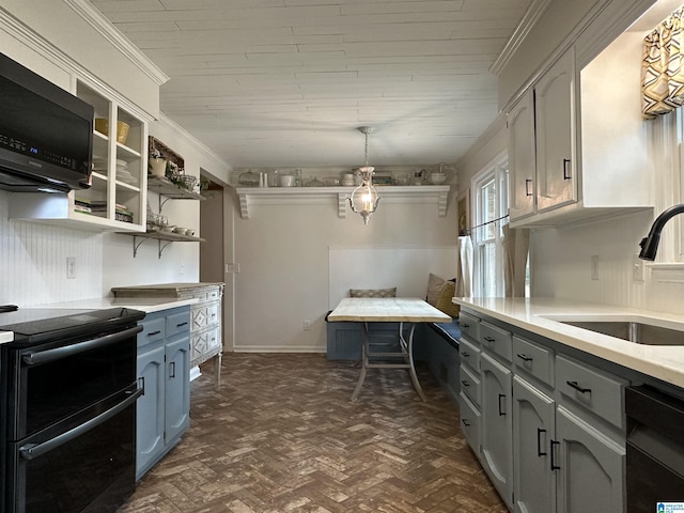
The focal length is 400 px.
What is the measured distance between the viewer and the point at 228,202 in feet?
18.5

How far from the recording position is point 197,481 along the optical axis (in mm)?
2162

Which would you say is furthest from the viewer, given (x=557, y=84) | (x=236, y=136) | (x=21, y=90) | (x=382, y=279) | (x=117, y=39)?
(x=382, y=279)

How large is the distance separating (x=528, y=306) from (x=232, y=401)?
101 inches

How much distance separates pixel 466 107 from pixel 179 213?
2.85 metres

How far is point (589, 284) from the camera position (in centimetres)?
220

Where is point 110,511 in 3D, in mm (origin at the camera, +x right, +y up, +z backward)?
(-1023, -1127, -1771)

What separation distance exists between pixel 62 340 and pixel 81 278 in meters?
1.24

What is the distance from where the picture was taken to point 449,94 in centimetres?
317

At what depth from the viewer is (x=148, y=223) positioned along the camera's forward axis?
10.00 feet

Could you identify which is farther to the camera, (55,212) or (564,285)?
(564,285)

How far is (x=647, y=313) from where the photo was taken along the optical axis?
1638mm

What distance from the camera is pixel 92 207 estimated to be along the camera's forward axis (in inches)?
91.4

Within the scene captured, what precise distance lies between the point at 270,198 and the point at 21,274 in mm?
3651

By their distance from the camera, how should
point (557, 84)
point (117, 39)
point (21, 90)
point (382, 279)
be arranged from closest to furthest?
point (21, 90), point (557, 84), point (117, 39), point (382, 279)

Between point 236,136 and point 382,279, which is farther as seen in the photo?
point 382,279

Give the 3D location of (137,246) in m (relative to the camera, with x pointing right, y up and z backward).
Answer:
(-1.62, 0.08, -3.16)

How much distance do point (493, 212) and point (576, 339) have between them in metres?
3.33

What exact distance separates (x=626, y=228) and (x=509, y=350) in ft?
2.74

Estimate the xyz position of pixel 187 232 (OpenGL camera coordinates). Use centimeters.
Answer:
(-140, 22, -362)

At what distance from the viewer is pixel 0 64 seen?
1.50 m

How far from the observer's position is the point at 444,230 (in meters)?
5.50

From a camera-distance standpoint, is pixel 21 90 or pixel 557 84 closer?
pixel 21 90
